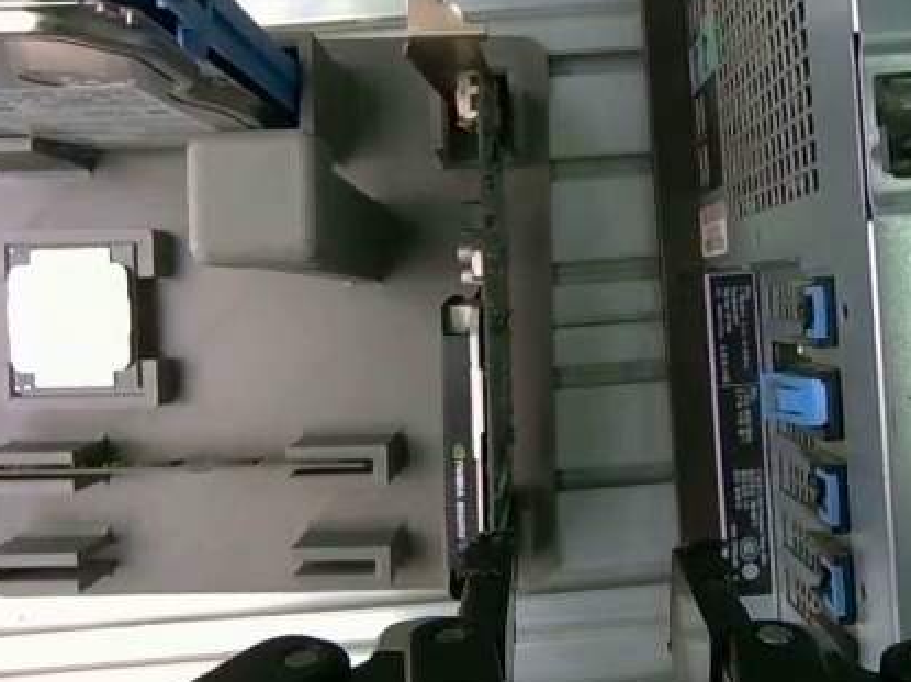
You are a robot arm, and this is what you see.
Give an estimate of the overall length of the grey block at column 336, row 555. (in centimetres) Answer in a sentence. The longest side of the grey block at column 336, row 555 is approximately 3.8 centimeters.
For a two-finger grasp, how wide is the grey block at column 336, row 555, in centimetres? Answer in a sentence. The width across the grey block at column 336, row 555 works out to 2.2 centimeters.
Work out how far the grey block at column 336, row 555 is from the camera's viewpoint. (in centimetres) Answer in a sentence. The grey block at column 336, row 555 has a depth from the camera of 30.3 centimeters.
